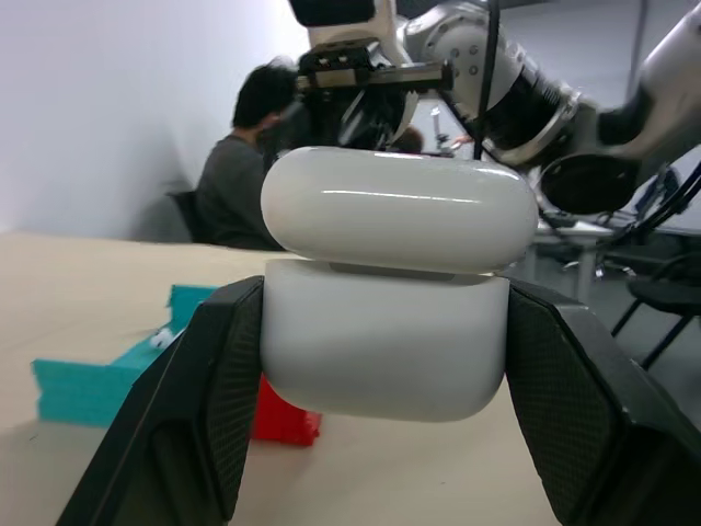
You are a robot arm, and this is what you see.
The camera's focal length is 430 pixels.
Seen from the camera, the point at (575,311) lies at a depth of 0.076 meters.
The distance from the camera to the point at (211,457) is 0.063 meters.
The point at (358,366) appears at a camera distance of 0.082 meters.
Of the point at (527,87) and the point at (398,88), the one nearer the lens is the point at (398,88).
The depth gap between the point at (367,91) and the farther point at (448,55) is 0.069 meters.
